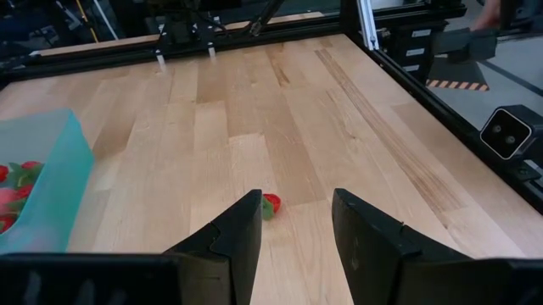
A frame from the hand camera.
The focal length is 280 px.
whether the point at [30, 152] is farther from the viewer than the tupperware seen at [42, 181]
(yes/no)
yes

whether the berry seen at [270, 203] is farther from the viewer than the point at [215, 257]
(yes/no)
yes

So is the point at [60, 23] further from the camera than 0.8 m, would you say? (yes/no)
yes

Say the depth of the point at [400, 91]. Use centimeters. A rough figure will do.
~43 cm

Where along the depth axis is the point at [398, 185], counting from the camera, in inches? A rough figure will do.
~11 in

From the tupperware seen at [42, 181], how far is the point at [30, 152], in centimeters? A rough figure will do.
~15 cm

